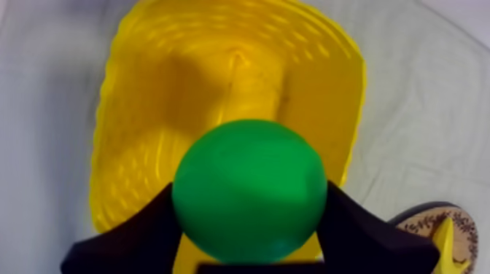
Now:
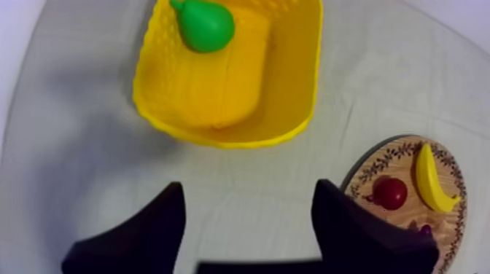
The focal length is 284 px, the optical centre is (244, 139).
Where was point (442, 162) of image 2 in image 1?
[461, 229]
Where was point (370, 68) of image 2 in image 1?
[408, 124]
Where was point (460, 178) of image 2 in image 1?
[475, 242]
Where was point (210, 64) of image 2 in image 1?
[198, 125]
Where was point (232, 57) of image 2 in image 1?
[228, 116]
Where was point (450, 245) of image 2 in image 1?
out of view
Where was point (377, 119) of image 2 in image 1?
[402, 188]
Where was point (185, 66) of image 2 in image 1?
[165, 129]
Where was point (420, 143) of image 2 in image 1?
[443, 214]
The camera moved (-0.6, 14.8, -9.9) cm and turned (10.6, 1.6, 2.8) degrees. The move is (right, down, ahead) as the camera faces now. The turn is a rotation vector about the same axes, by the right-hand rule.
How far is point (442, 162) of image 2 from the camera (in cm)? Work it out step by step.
In image 1: (461, 229)
Lens distortion: too large to triangulate
Depth by eye ≈ 41.5 cm
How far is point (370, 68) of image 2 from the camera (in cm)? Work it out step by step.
In image 1: (408, 124)
Lens distortion: too large to triangulate
Depth by eye ≈ 42.3 cm
